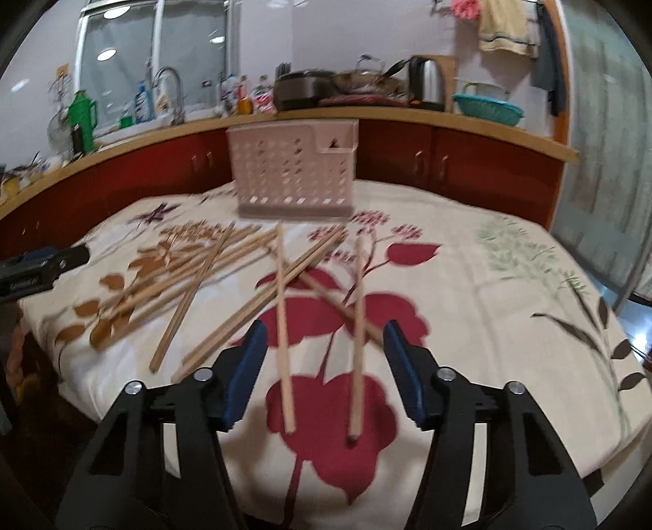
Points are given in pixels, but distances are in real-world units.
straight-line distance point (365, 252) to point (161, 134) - 84.8cm.
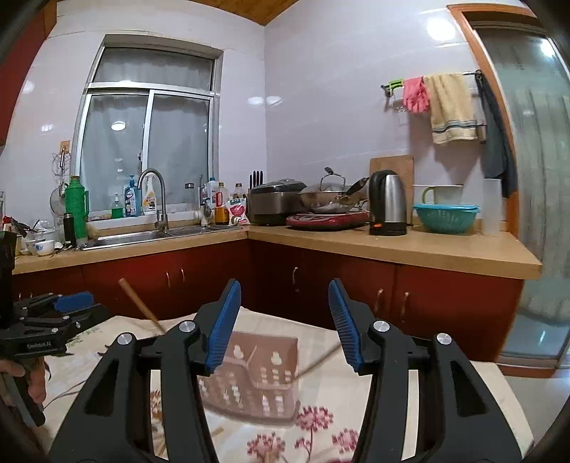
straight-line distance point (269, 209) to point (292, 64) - 131.1cm.
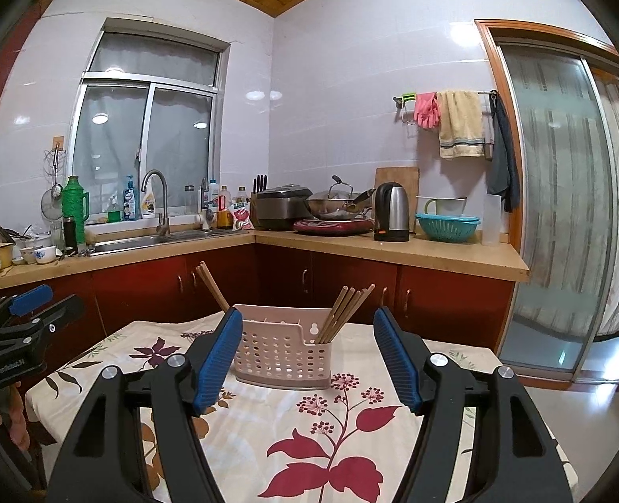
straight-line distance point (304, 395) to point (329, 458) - 15.0cm.
